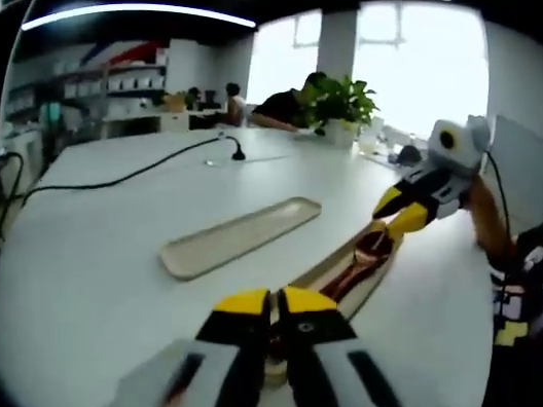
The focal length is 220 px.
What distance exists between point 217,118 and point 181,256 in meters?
2.92

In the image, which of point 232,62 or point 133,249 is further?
point 232,62

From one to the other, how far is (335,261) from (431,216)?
11.9 centimetres

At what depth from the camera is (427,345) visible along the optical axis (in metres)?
0.11

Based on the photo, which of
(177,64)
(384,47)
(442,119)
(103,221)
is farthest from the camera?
(177,64)

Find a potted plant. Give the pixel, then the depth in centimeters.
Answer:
(337, 104), 89.0 centimeters

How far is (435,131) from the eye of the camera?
0.656 feet

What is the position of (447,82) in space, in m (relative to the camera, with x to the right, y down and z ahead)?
(1.848, -1.240, 1.396)

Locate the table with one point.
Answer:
(96, 258)

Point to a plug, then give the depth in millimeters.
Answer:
(238,154), 532 millimeters

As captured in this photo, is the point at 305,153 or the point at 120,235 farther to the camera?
the point at 305,153

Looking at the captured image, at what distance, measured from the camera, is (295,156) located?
2.156 feet

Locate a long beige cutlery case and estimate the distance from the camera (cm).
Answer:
[378,276], 19.9 cm

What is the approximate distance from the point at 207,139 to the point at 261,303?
79.8 cm

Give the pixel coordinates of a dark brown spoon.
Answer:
(365,253)

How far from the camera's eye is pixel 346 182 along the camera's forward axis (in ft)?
1.58

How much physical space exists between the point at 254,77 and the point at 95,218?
13.477 feet

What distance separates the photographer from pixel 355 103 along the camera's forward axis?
0.88 m

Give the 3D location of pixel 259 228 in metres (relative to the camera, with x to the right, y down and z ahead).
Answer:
(-0.015, 0.031, 0.266)

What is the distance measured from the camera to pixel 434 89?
5.082ft

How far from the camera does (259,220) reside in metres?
0.28

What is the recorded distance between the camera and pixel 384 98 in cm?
204.0
